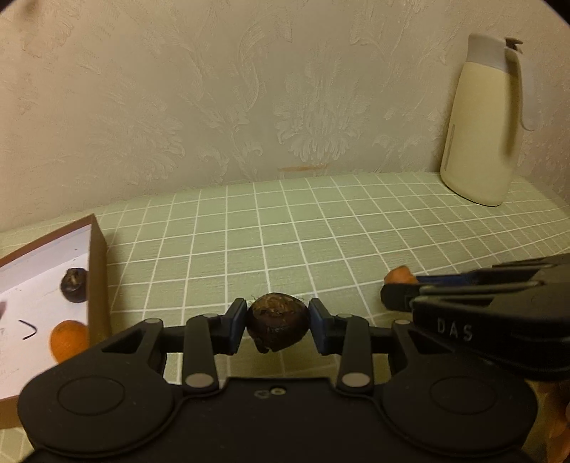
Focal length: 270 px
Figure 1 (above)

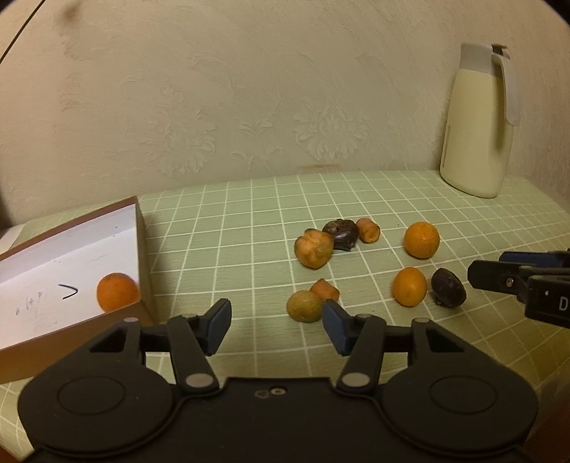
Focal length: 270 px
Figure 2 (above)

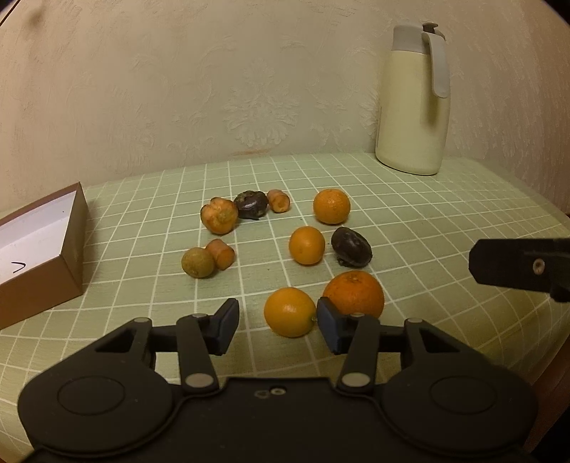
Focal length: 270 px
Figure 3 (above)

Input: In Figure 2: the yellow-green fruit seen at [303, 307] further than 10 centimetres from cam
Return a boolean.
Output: True
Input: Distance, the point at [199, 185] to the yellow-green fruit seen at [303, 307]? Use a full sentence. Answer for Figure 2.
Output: The point at [199, 185] and the yellow-green fruit seen at [303, 307] sit about 33.8 centimetres from each other.
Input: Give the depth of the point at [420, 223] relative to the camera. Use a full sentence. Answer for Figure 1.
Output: Relative to the camera, the point at [420, 223] sits at a depth of 28.8 centimetres.
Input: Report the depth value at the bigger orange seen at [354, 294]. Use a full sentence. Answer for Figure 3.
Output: The scene depth at the bigger orange seen at [354, 294] is 15.7 centimetres.
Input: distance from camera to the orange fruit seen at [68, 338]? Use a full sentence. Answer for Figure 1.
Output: The orange fruit seen at [68, 338] sits 13.7 centimetres from the camera.
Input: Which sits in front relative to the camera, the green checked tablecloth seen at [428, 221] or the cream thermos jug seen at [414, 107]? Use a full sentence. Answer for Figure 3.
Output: For the green checked tablecloth seen at [428, 221] versus the cream thermos jug seen at [414, 107], closer to the camera is the green checked tablecloth.
